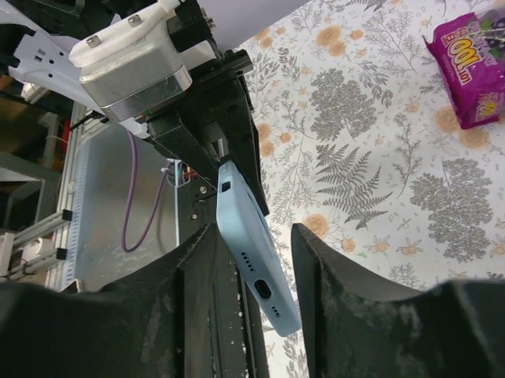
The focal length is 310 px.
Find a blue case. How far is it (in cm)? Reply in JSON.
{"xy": [242, 226], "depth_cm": 13.4}
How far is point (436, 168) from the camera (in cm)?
40.5
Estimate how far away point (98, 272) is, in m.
0.693
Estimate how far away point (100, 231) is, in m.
0.739
